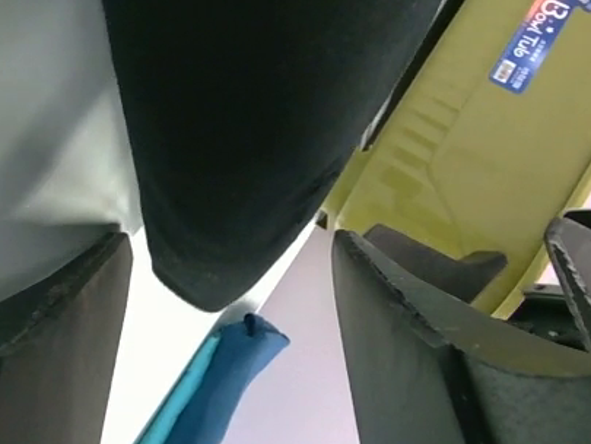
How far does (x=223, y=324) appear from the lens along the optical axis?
16.92 inches

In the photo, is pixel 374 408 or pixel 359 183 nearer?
pixel 374 408

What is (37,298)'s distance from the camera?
95mm

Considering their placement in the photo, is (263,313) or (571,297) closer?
(571,297)

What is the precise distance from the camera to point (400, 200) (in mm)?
466

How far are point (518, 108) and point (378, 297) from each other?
1.328 feet

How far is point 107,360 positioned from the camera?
12.5 centimetres

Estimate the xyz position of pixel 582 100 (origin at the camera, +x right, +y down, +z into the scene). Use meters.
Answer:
(0.221, -0.095, 0.457)

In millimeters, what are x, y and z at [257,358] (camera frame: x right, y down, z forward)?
(-31, 107, 457)

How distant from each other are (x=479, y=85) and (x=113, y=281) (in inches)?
16.10

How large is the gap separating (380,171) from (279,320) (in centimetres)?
28.9

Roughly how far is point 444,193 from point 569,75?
0.137m

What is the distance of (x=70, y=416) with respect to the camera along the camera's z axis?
0.097 metres

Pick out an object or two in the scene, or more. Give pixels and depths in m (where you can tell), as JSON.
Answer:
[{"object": "bin", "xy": [520, 158], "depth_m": 0.453}, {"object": "black t-shirt", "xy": [215, 262]}]

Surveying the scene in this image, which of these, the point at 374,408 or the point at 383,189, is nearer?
the point at 374,408

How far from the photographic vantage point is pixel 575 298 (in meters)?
0.228

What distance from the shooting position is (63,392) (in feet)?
0.305

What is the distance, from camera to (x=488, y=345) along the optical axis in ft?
0.267
